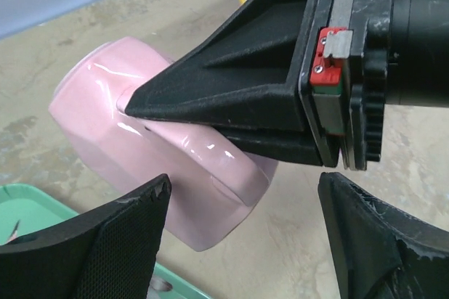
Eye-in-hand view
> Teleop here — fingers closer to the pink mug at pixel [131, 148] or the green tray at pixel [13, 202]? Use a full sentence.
The jaws are nearer to one of the pink mug and the green tray, namely the pink mug.
